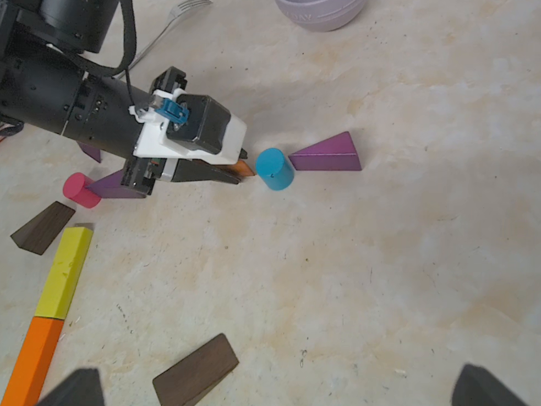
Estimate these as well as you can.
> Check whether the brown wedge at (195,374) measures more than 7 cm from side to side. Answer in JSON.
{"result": false}
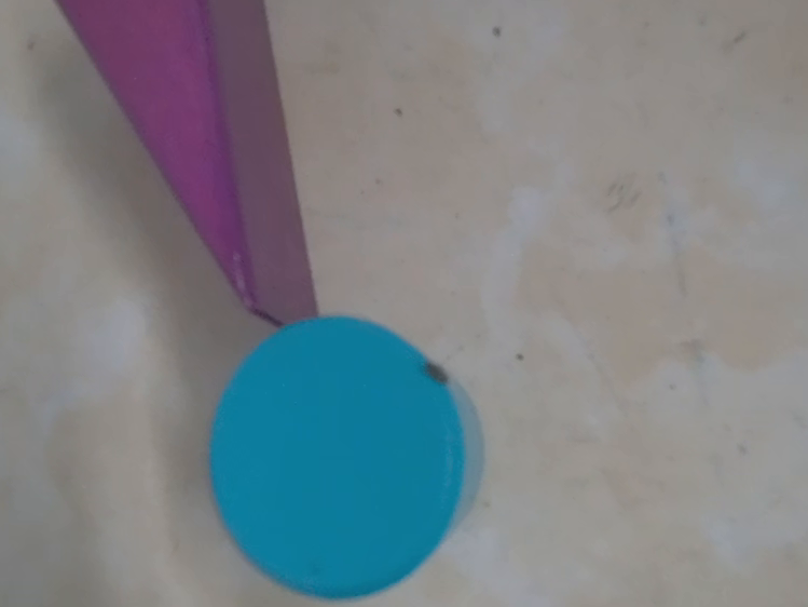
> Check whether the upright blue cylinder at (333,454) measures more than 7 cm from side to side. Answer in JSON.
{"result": false}
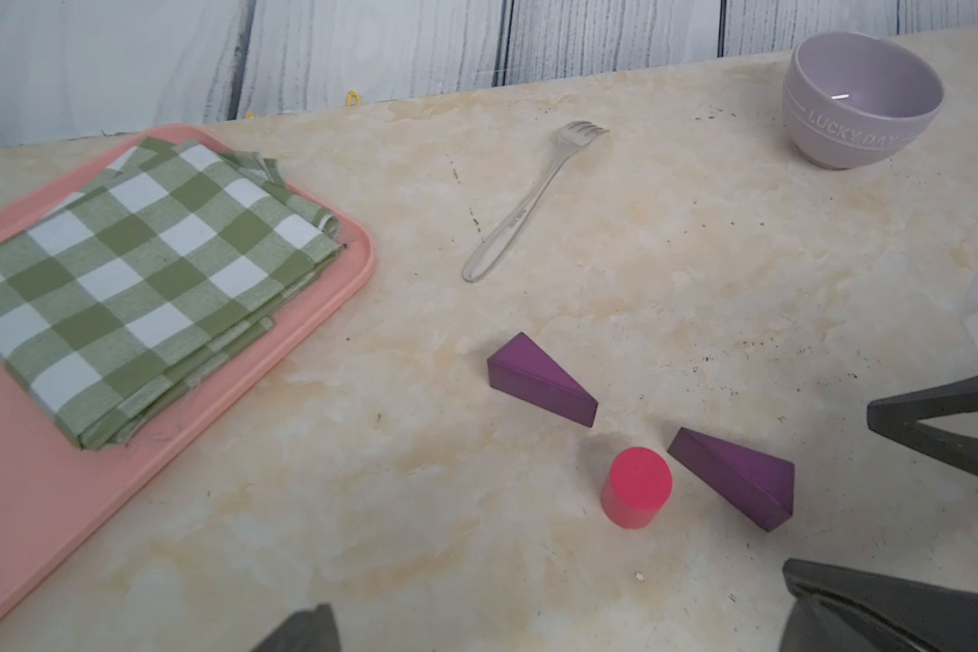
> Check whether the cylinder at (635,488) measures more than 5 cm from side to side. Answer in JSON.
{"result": false}
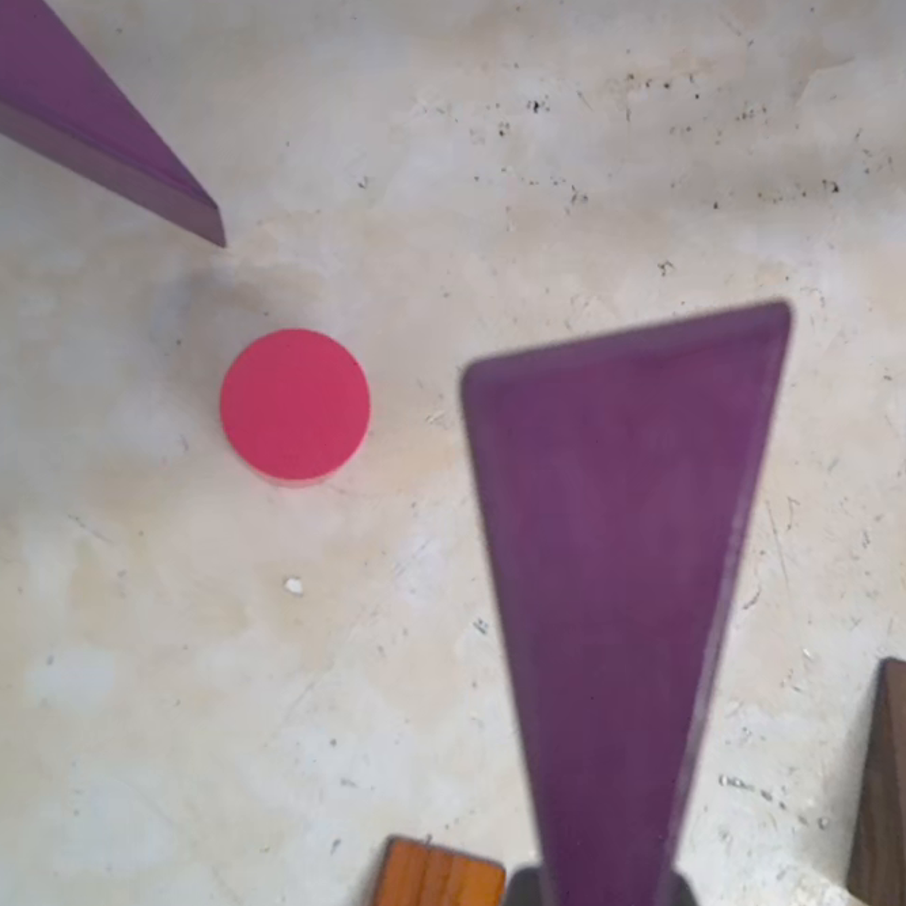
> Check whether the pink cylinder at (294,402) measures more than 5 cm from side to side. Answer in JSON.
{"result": false}
